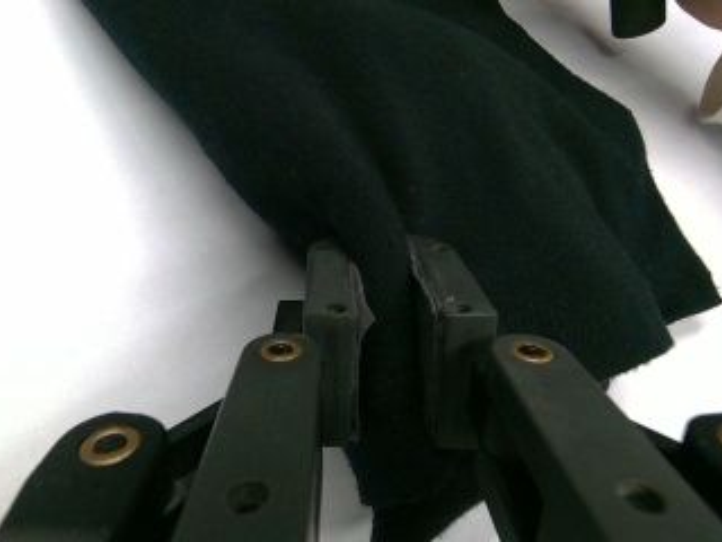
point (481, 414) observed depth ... 7.9 centimetres
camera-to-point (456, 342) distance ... 8.2 centimetres
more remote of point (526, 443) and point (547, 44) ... point (547, 44)
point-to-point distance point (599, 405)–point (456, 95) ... 13.0 centimetres
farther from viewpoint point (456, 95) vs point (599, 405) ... point (456, 95)
